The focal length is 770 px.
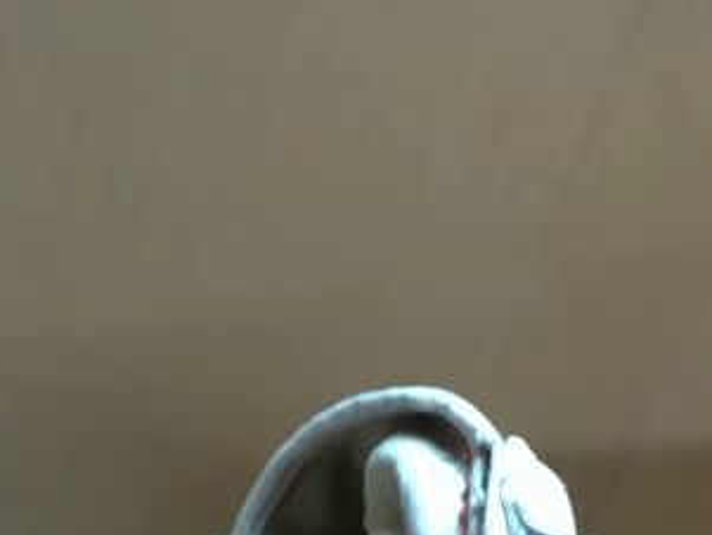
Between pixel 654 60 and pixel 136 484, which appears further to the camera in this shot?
pixel 136 484

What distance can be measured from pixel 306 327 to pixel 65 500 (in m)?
0.158

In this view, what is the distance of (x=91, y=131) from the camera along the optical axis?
0.934ft

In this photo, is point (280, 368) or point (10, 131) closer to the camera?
point (10, 131)

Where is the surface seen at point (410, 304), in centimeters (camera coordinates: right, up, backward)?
(2.7, -1.8, -36.4)

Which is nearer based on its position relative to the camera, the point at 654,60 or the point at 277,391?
the point at 654,60

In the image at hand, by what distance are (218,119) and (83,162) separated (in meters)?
0.049

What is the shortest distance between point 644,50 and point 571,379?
0.195 meters

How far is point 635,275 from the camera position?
384 mm

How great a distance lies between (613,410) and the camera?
1.494 feet

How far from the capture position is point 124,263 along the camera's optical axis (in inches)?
12.61

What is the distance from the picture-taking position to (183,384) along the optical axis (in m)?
0.367

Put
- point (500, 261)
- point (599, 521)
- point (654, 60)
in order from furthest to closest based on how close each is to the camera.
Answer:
point (599, 521) > point (500, 261) > point (654, 60)

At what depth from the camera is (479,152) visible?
0.319 m

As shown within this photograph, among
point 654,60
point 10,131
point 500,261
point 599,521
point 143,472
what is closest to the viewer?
point 10,131

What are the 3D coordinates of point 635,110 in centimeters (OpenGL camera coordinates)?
(12.0, 6.8, -32.1)

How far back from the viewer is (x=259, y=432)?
0.398 metres

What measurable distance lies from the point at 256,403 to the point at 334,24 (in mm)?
190

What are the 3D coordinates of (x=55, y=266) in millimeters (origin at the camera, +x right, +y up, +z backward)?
(-113, -1, -316)

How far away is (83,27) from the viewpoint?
0.864ft

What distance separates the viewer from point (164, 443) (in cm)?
39.0

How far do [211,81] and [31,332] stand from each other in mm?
132

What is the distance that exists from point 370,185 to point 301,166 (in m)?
0.029
